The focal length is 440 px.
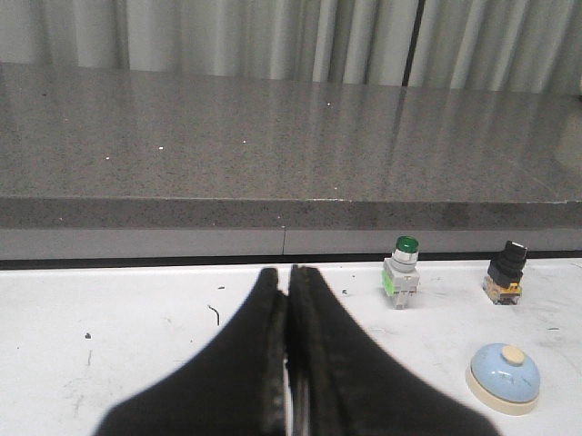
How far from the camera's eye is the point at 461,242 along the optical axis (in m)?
0.610

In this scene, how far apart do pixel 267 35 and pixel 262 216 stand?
0.675 m

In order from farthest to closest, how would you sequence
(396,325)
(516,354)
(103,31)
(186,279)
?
(103,31) > (186,279) > (396,325) > (516,354)

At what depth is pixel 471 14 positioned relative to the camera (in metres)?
1.096

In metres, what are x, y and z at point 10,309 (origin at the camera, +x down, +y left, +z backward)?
(0.115, 0.289, -0.462)

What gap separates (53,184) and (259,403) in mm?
526

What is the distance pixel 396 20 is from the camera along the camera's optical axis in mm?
1087

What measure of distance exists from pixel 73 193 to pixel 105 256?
89mm

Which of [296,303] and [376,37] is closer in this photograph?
[296,303]

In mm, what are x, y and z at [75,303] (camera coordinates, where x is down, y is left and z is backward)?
(113, 230, -477)

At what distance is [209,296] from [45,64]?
2.709 ft

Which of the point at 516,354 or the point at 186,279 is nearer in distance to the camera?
the point at 516,354

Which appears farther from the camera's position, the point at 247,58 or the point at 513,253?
the point at 247,58

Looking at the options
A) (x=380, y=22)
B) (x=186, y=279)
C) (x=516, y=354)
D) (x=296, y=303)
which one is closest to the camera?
(x=296, y=303)

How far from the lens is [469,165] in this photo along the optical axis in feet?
2.215

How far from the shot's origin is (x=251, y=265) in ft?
1.858

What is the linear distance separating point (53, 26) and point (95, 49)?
0.102 metres

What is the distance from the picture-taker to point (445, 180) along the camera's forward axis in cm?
61.8

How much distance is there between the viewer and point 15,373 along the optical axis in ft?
1.293

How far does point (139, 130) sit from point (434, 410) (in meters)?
0.697

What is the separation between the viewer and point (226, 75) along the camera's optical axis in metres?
1.093

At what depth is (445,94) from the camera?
43.80 inches

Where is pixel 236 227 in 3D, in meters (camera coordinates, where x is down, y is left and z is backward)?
(0.036, 0.066, -0.539)
